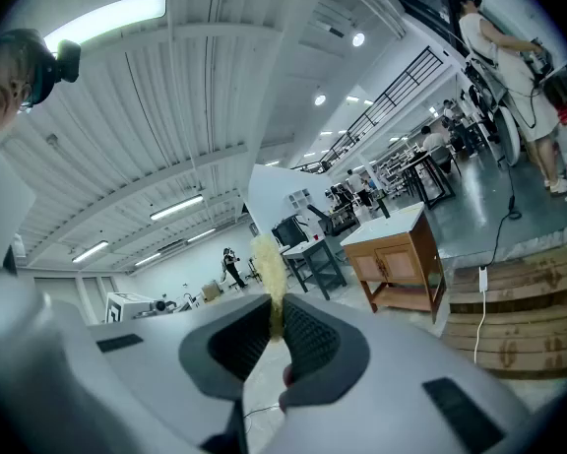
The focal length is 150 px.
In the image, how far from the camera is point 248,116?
1908 mm

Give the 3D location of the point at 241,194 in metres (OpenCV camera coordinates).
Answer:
(-1.175, -0.913, 4.021)

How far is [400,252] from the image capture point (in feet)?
2.62

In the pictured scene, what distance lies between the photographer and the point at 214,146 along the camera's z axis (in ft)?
7.14

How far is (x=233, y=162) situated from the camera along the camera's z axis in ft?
9.61

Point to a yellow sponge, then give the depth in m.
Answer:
(266, 262), 0.117 m

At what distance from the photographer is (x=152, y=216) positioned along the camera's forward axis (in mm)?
2388

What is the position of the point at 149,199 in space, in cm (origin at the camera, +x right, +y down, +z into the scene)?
(-269.3, -53.4, 232.3)

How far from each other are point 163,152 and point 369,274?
2.88 metres

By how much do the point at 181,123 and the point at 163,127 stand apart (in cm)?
23.3

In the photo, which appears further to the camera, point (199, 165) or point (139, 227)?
point (139, 227)

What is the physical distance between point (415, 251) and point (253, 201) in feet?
12.72

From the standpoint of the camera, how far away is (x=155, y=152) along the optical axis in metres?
1.53

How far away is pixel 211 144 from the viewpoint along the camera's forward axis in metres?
2.09

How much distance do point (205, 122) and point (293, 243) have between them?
10.081 ft

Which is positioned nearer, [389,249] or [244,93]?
[389,249]

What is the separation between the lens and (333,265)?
2.03 metres

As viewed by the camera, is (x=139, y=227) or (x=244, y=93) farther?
(x=139, y=227)
